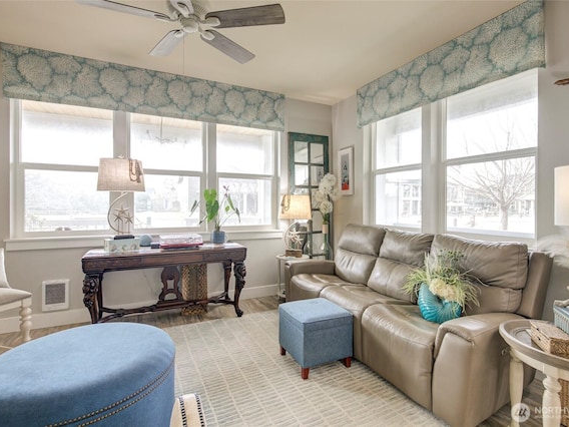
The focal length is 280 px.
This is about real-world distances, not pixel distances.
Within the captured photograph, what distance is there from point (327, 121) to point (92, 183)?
335 centimetres

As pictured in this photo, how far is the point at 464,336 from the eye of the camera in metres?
1.54

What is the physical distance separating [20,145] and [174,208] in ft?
5.44

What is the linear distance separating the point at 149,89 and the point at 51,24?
993 mm

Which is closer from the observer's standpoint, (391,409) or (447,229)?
(391,409)

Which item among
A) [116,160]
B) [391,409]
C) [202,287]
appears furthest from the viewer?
[202,287]

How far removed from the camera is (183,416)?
158 cm

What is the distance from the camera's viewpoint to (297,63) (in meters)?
3.14

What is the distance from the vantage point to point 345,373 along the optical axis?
7.11 feet

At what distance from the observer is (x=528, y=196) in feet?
7.57

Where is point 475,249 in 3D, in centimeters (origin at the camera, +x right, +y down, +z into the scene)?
(144, 27, 214)

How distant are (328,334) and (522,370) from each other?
1133 millimetres

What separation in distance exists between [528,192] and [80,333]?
130 inches

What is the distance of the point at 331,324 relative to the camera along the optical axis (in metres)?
2.14

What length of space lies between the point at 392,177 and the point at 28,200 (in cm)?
419

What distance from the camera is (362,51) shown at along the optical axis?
9.50ft

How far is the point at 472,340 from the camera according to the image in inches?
59.4

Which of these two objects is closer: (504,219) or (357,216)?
(504,219)

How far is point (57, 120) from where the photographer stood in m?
3.09

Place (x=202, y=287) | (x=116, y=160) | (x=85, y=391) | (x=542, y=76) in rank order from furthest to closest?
(x=202, y=287), (x=116, y=160), (x=542, y=76), (x=85, y=391)

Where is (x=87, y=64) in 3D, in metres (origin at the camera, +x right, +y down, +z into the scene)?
(-2.15, -1.62, 3.04)

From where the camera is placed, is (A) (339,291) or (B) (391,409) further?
(A) (339,291)

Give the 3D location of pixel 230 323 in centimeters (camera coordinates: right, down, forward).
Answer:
(-59, 121, 310)
